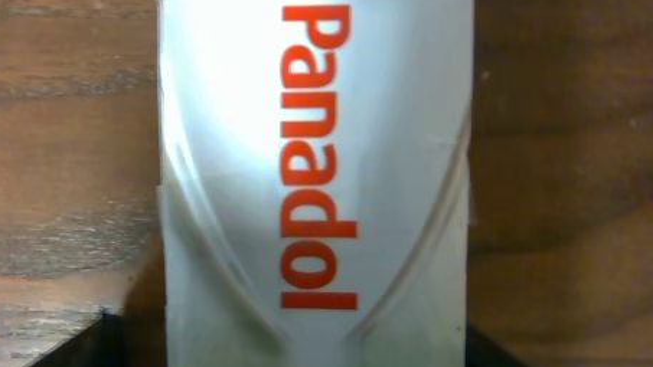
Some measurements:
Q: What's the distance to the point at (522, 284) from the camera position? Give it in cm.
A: 10.6
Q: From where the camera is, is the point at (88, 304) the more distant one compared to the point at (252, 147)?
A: yes
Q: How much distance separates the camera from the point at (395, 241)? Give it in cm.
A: 7.4
